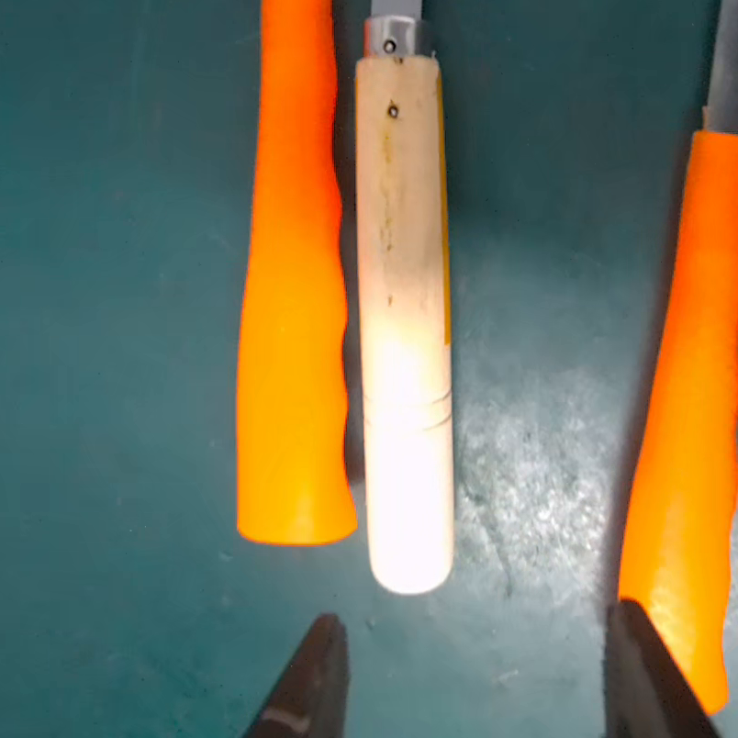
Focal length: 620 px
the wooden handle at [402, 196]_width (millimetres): 22
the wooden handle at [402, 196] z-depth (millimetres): 145
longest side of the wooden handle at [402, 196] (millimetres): 126
